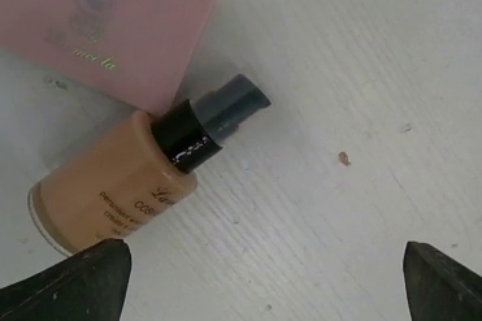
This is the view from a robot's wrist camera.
- distance from fingertips to the tan bottle located at x=124, y=196?
[1] 0.04 meters
[2] 0.06 meters
- 2
- What's the left-right separation from the fingertips to the flat pink compact located at x=90, y=14?
[1] 0.07 meters left
[2] 0.07 meters right
- 1
- How far ahead along the tool axis is the flat pink compact located at x=90, y=14 from the TCP?
[1] 0.09 meters
[2] 0.14 meters
- 1
